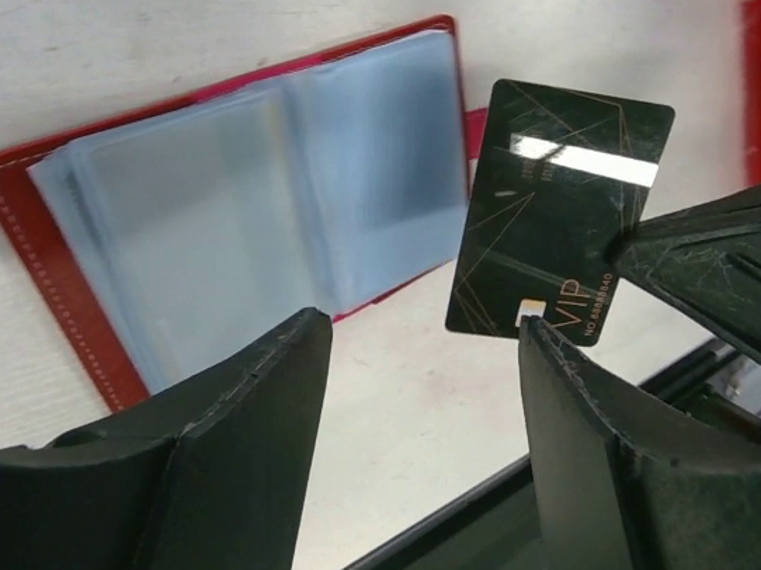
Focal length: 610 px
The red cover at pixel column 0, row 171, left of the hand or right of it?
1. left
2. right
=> 1.
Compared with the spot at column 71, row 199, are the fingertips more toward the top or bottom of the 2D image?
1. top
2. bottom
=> 2.
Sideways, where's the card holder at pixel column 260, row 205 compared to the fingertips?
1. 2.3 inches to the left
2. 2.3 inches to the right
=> 1.
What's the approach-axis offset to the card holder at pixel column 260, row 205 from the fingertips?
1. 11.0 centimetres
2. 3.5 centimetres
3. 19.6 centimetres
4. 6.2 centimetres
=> 4.
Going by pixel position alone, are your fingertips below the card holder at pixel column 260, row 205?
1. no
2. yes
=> 2.
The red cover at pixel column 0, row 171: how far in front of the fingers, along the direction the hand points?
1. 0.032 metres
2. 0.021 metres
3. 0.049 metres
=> 1.
